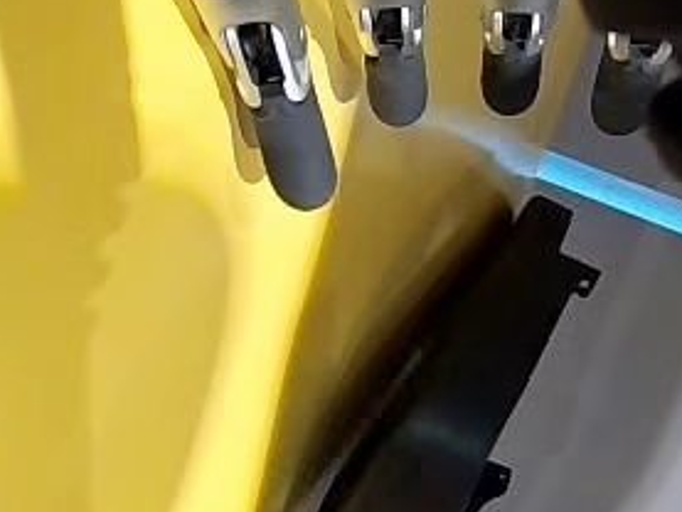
**When you look at this photo, can you tell me which of the two, the surface at (x=38, y=345) or the surface at (x=28, y=121), is positioned farther away from the camera that took it?**
The surface at (x=38, y=345).

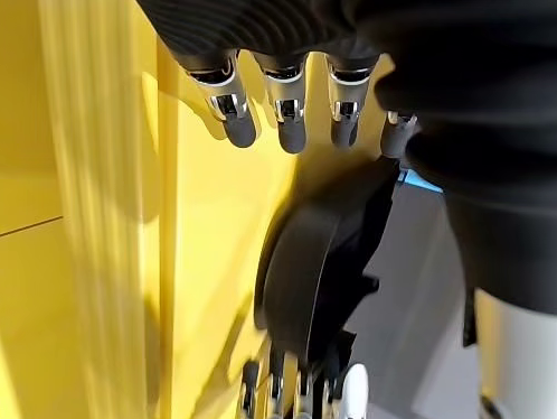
**When you look at this photo, can you tell me which of the two, the surface at (x=105, y=294) or the surface at (x=105, y=184), is positioned farther away from the camera that took it?**
The surface at (x=105, y=294).

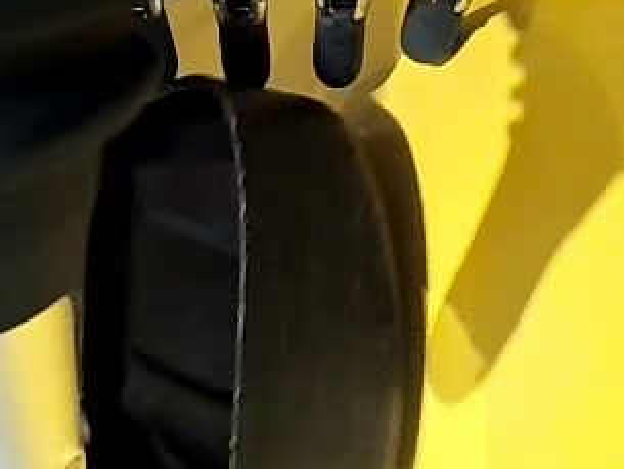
**When you look at this photo, can you tell me which of the two, the surface at (x=428, y=357) or the surface at (x=242, y=136), is positioned farther away from the camera that took it?**
The surface at (x=428, y=357).

